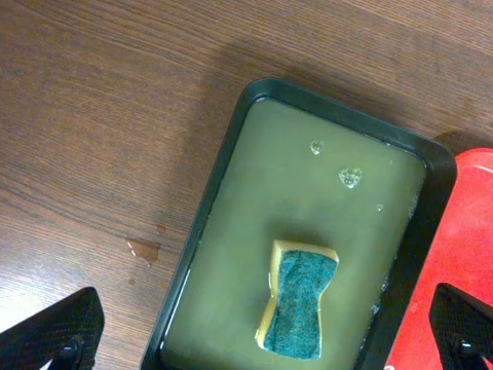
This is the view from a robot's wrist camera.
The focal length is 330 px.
Please estimate how far the sponge lies ahead of the gripper tips along its pointing axis.
A) 0.036 m B) 0.093 m C) 0.058 m D) 0.150 m
Answer: D)
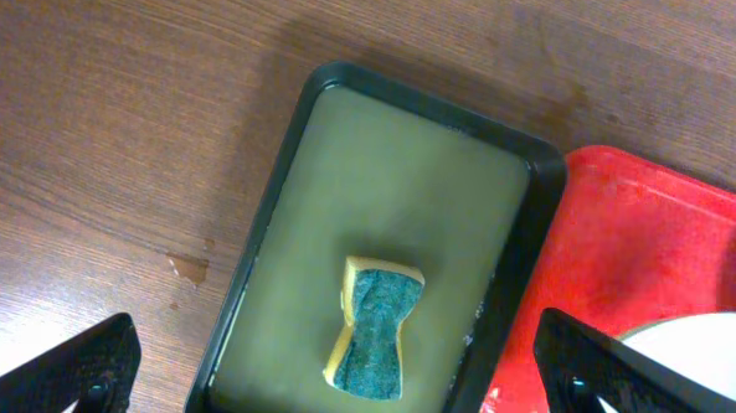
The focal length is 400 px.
Please estimate how far the red tray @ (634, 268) lies ahead of the gripper tips along its pointing axis.
A) 0.356 m B) 0.099 m C) 0.188 m
Answer: C)
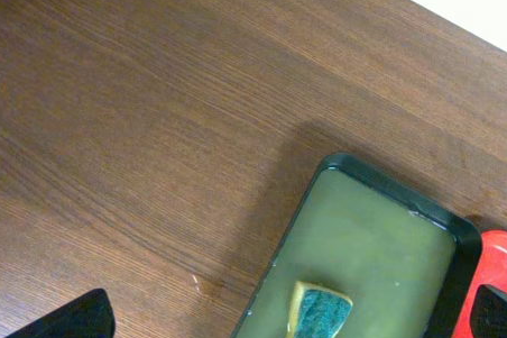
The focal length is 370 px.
Please estimate how far the sponge lies ahead of the gripper tips along its pointing axis.
A) 0.388 m B) 0.181 m C) 0.828 m
Answer: B)
